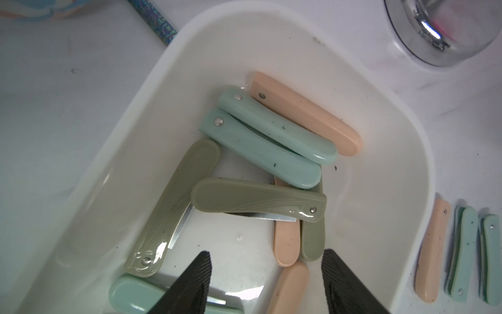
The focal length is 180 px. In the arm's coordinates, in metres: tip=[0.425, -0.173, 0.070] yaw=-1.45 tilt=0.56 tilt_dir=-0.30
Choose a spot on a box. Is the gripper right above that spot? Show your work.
Box: at (381, 168)
Going straight down, the gripper lands at: (244, 226)
Offset right in the image ~ 0.099 m
Offset up in the image ~ 0.043 m
Image right, in the arm's axes = (cos(yaw), sin(yaw)) = (cos(-1.45), sin(-1.45)) = (0.121, -0.993)
Image up, in the arm's axes = (-sin(yaw), cos(yaw)) = (0.993, 0.121)
Move = offset right * image right + offset up * image up = 0.099 * (0.121, -0.993) + 0.043 * (0.993, 0.121) = (0.055, -0.093) m
Goal = tip + move = (0.425, -0.173) + (0.055, -0.093) = (0.480, -0.266) m
Length of the move = sqrt(0.055**2 + (-0.093)**2) = 0.108 m
Lined up (within 0.02 m)? 0.108 >= 0.02, so no
